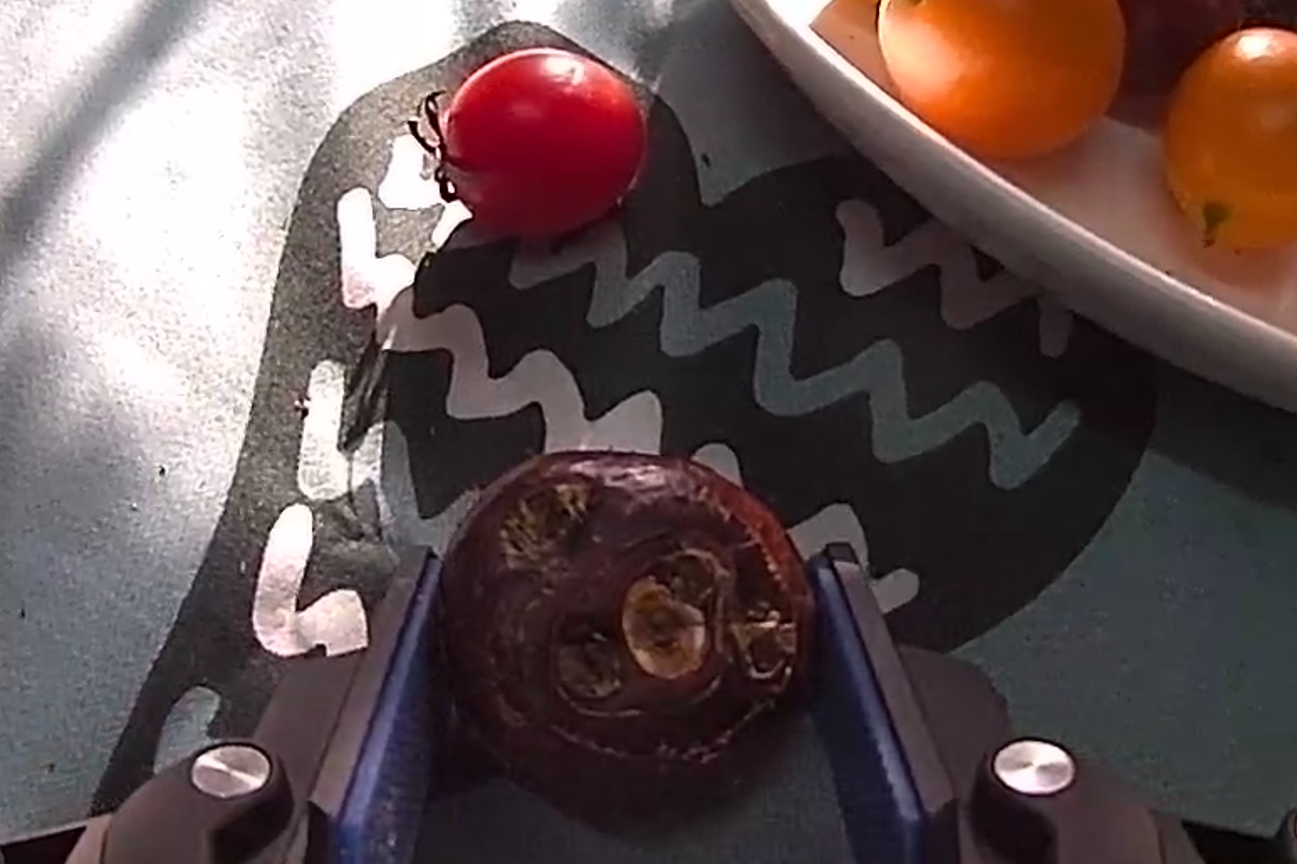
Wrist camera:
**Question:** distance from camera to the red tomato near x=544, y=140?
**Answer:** 15.7 centimeters

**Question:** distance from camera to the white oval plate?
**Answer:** 11.4 centimeters

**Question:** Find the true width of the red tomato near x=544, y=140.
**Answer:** 3.4 centimeters

